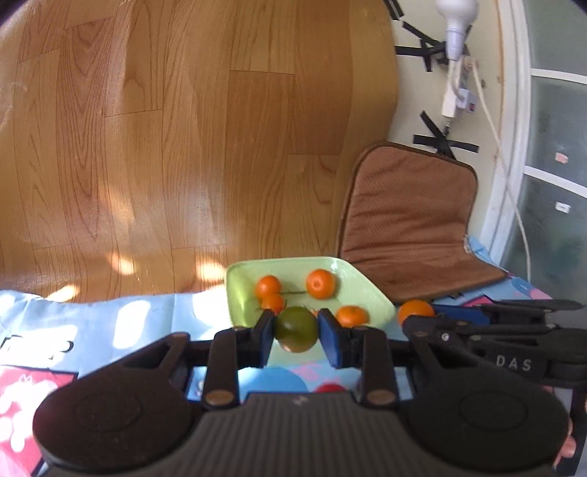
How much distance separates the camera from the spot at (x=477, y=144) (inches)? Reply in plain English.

Roughly 21 inches.

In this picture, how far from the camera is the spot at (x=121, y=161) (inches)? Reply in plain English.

Maybe 12 inches.

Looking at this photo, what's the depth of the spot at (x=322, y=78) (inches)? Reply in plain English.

I'd estimate 13 inches.

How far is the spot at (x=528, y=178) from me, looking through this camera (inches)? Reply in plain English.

The spot at (x=528, y=178) sits about 20 inches away.

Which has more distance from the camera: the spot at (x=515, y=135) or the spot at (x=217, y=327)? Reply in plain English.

My answer is the spot at (x=515, y=135).

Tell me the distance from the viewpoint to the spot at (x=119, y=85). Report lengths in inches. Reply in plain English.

Close to 10 inches.

